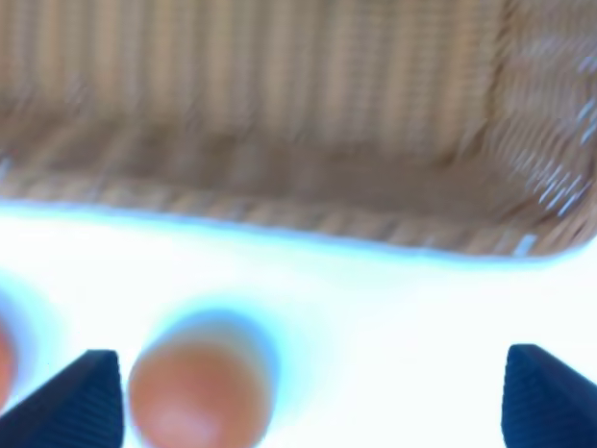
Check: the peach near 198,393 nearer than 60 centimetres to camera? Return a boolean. true
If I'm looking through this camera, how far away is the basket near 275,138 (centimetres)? Estimated at 26.8 centimetres.
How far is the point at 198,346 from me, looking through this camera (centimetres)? Depth: 27.9 centimetres.
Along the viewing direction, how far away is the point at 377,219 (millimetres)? About 221 millimetres from the camera.
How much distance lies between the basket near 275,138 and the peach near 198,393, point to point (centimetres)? Approximately 11.9 centimetres.
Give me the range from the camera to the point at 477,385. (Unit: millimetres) The point at 477,385 sits about 292 millimetres away.
